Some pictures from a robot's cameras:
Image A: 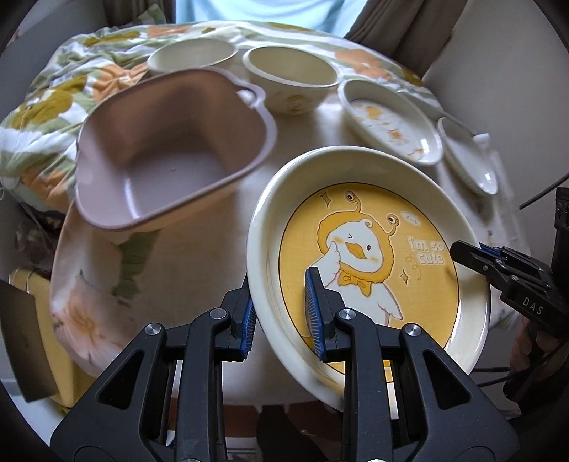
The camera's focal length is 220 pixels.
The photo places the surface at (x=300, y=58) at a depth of two hundred forty-two millimetres.
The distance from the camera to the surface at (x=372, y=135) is two hundred thirty-two millimetres.
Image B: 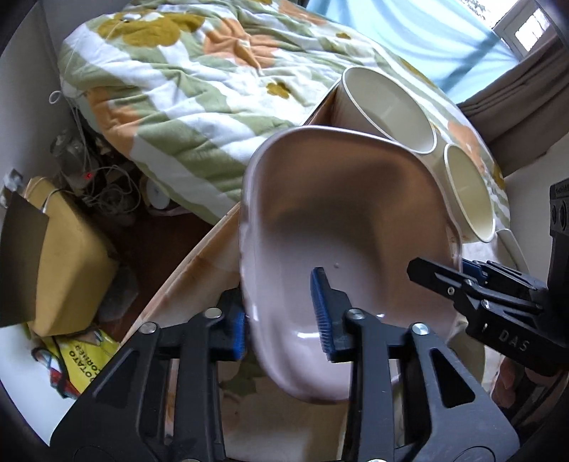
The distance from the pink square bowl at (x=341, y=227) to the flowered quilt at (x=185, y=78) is five hundred fifteen millimetres.
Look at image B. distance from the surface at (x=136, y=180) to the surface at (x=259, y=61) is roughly six hundred one millimetres
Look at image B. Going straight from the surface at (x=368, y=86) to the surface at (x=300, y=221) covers one hundred seventy millimetres.
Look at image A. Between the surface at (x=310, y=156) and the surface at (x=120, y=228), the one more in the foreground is the surface at (x=120, y=228).
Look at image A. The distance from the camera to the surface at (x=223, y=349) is sixty-six millimetres.
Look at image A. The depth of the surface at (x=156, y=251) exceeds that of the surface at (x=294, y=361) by seventy-nine millimetres.
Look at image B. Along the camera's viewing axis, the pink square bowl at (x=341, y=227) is one hundred sixty-nine millimetres out.
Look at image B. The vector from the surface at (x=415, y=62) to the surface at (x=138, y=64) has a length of one thousand three hundred six millimetres.
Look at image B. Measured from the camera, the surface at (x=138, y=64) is three hundred twenty-one millimetres away.
